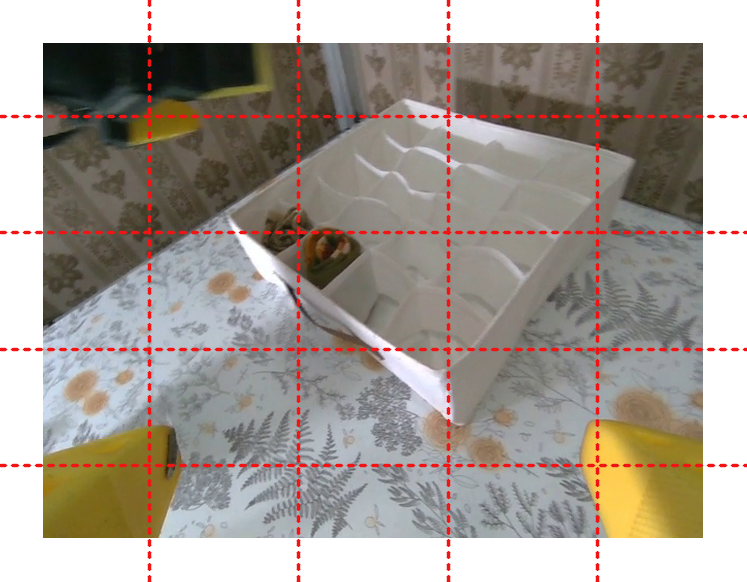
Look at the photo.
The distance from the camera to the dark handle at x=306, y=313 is 18.3 in.
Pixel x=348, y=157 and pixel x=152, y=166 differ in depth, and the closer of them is pixel x=348, y=157.
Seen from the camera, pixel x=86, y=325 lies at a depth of 21.5 in.
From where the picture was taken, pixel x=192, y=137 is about 26.0 in away.
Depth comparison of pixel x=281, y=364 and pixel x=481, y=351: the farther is pixel x=281, y=364.
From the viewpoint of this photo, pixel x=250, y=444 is 15.6 in away.
